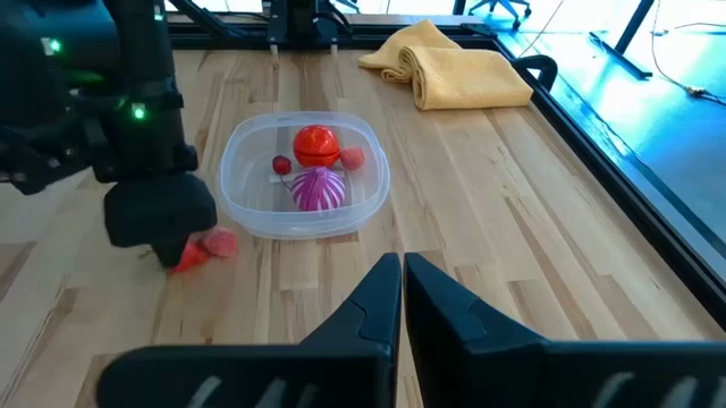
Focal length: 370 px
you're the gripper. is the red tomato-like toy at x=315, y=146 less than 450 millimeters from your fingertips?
yes
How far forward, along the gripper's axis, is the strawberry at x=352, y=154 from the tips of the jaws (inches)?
roughly 13.7 inches
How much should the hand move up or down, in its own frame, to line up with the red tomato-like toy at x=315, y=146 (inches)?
down: 1.1 inches
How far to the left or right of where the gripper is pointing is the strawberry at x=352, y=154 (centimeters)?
left: 3.3 centimeters
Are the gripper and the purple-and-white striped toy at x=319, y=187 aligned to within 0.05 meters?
no
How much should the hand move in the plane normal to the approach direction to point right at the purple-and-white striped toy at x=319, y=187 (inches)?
left: 2.5 inches; down: 2.4 inches
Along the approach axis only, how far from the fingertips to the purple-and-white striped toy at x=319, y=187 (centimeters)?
roughly 27.1 centimeters
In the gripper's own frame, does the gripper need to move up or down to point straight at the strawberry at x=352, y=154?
down
